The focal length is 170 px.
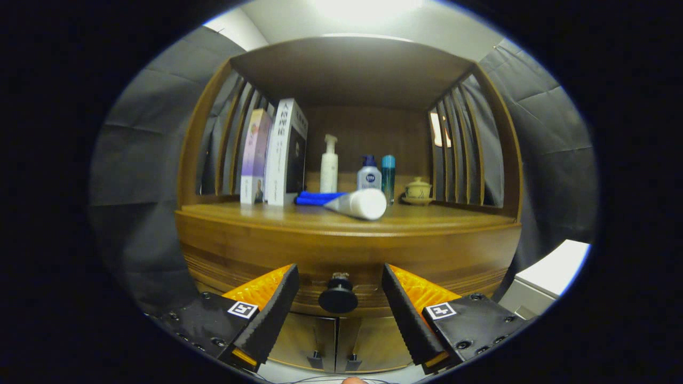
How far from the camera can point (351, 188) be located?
1.697 ft

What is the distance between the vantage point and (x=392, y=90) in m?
0.392

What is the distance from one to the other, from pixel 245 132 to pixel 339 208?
1.028ft

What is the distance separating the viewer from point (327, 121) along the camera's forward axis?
51.4cm

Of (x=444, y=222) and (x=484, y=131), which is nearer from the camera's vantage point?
(x=444, y=222)

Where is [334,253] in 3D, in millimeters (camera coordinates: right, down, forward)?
(-12, 64, 173)

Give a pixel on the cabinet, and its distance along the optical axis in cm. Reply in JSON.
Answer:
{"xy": [347, 240], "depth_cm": 17.3}

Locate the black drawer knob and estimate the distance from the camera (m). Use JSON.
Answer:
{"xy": [337, 296], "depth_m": 0.117}

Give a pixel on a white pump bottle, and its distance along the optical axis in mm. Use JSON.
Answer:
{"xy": [330, 165], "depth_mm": 417}

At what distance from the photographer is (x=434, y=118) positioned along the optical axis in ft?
1.499

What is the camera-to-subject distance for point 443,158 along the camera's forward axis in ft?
1.363

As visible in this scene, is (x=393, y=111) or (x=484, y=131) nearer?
(x=393, y=111)

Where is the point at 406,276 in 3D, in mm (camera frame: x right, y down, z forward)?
(47, 69, 119)

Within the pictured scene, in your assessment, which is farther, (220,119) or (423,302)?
(220,119)

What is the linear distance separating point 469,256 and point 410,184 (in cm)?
28.8

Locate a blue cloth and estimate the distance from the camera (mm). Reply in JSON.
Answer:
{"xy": [317, 198], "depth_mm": 357}

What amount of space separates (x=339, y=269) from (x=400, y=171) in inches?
16.69

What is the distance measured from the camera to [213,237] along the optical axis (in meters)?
0.179

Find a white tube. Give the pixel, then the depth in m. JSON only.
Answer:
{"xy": [360, 203], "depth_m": 0.196}

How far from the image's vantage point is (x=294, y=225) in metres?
0.181

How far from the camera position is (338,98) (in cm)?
45.9

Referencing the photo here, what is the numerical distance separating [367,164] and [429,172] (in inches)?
9.28

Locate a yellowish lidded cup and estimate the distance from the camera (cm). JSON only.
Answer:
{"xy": [418, 189], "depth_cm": 42.0}
